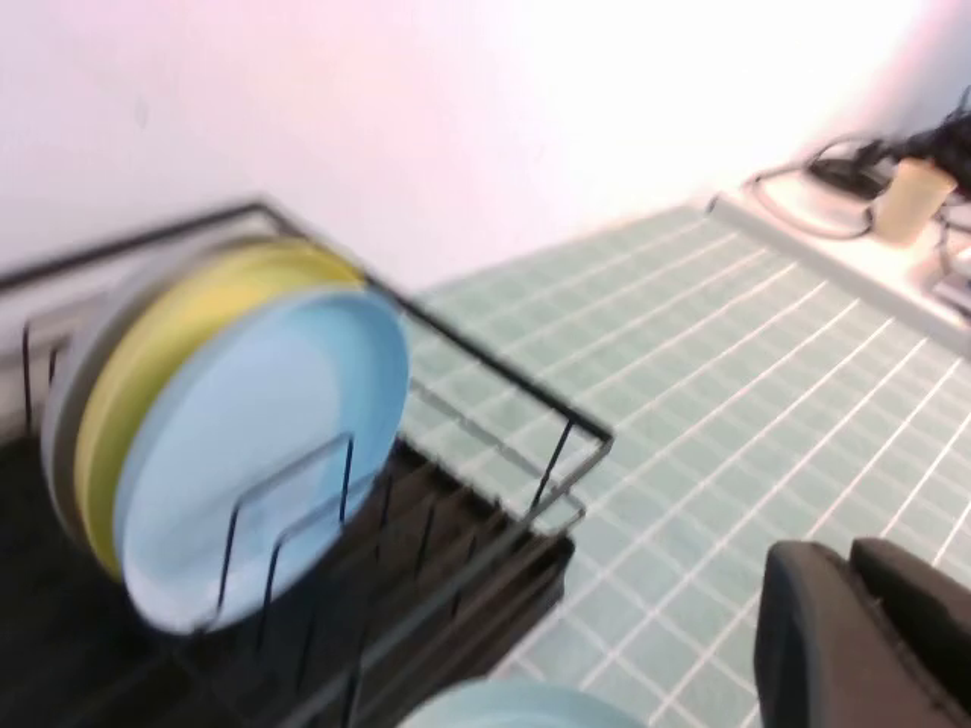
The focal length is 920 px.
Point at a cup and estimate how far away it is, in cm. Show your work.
Location: (911, 199)
Edges: (888, 190), (932, 219)
Size in the image = √((932 - 888)² + (219 - 190)²) = 53 px
Actual size ≈ 7.1 cm
Depth = focal length · actual size / size in the image = 920 · 7.1 / 53 = 123.2 cm
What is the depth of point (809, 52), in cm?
121.9
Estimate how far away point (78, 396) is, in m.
0.393
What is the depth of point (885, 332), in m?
1.065
